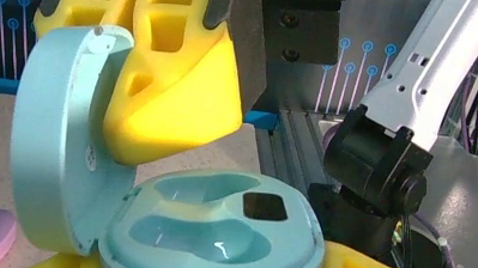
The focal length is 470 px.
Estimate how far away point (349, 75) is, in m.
0.748
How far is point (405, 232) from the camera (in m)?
0.508
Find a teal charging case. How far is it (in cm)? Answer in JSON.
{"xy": [211, 254], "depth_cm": 7.3}
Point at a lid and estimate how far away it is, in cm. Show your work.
Location: (70, 184)
Endpoints: (70, 28), (74, 253)
Apparent span = sqrt((74 - 70)^2 + (253 - 28)^2) = 225 px
Actual span: about 3.9 cm
Depth = focal length * actual span / apparent span = 470 * 3.9 / 225 = 8.1 cm
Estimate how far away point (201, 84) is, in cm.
10.6
